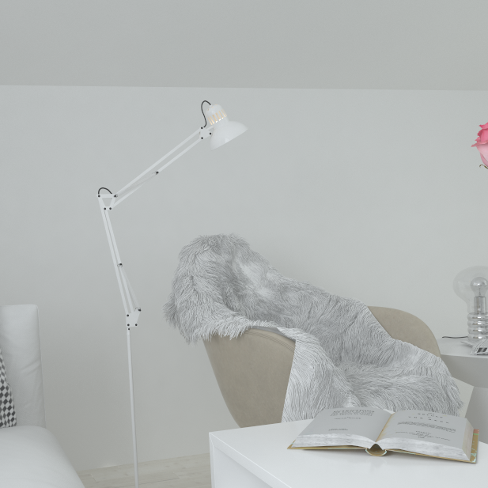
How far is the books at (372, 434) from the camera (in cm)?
141.7
